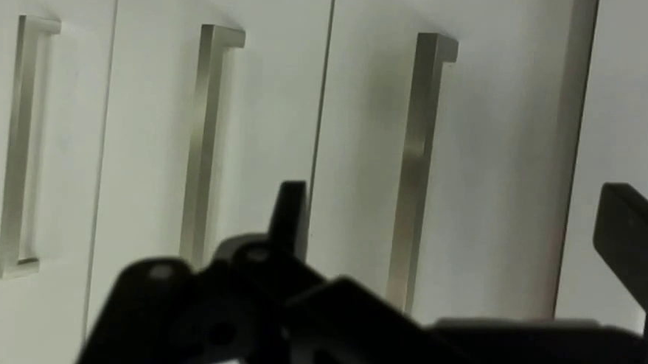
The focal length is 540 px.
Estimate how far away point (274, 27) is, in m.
0.392
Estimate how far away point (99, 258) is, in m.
0.492
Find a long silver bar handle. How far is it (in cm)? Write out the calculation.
Pixel: (35, 26)
Edge pixels: (16, 276), (40, 18)
Apparent span = sqrt((40 - 16)**2 + (276 - 18)**2) = 259 px
Real span ~ 25.3 cm
Distance = focal length * real span / apparent span = 540 * 25.3 / 259 = 52.7 cm
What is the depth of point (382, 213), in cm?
34.0
